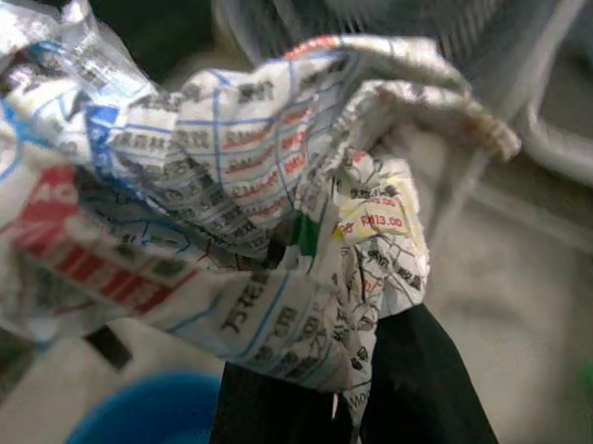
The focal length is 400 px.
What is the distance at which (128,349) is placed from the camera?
0.742 m

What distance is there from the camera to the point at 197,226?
0.206ft

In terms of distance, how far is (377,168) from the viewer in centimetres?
7.0

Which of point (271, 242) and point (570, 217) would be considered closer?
point (271, 242)

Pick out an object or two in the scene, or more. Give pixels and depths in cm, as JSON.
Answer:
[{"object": "crumpled printed wrapper", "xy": [243, 206], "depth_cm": 6.1}]

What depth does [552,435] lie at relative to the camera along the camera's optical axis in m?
0.784

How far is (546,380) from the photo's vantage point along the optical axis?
0.803 m

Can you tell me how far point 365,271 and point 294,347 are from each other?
0.017 meters

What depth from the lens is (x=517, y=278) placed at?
0.875 m

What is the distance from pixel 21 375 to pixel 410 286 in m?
0.887

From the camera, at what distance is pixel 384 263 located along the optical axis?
0.066m

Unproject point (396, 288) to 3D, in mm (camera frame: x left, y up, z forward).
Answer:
(-16, -11, 66)

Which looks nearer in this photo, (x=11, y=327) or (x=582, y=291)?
(x=11, y=327)

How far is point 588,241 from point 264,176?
110.2cm

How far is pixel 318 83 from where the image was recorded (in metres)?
0.061

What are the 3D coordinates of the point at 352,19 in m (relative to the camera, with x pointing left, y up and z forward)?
(-0.042, 0.152, 0.305)

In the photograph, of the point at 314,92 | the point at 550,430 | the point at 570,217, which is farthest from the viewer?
the point at 570,217
